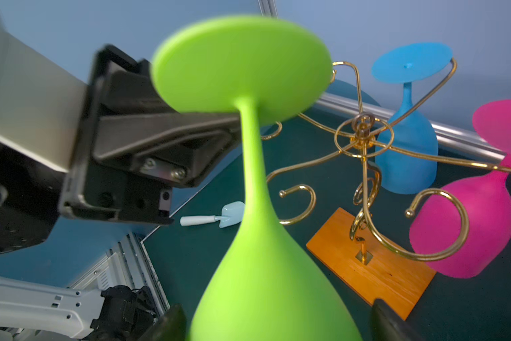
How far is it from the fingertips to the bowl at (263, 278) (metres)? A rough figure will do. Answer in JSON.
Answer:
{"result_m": 0.03}
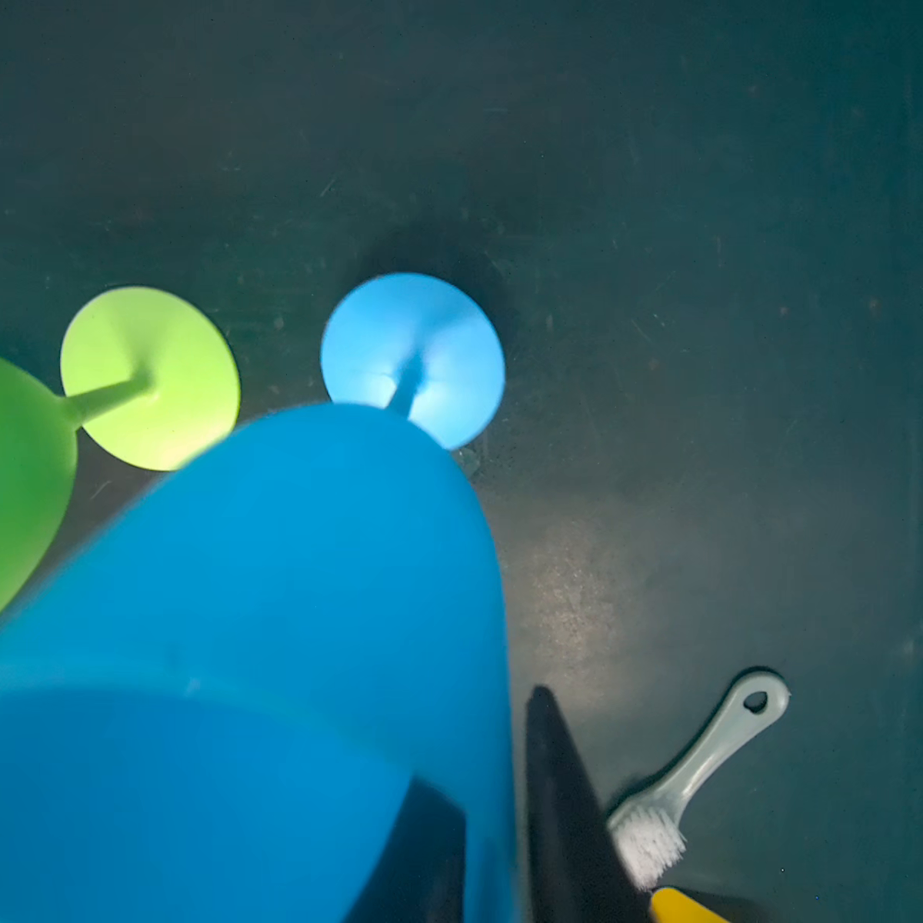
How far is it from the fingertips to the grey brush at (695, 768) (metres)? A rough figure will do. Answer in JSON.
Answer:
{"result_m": 0.25}
